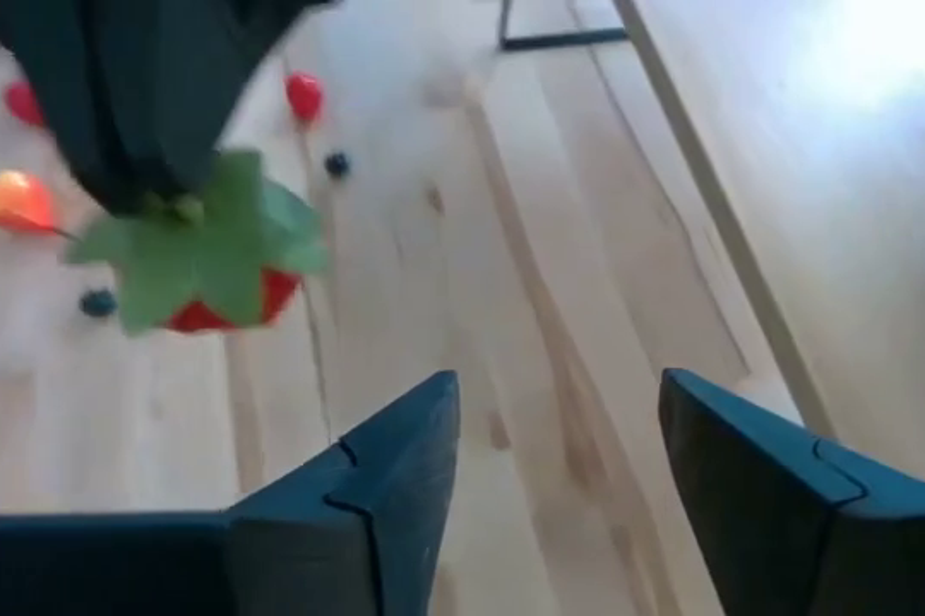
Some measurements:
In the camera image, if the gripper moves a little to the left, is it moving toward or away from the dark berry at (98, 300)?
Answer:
toward
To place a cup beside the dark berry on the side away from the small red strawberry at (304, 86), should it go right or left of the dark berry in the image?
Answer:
left
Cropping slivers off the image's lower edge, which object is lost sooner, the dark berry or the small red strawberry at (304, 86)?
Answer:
the dark berry
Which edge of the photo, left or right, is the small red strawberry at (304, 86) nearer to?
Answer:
left
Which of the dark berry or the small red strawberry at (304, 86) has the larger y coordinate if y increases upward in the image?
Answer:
the small red strawberry
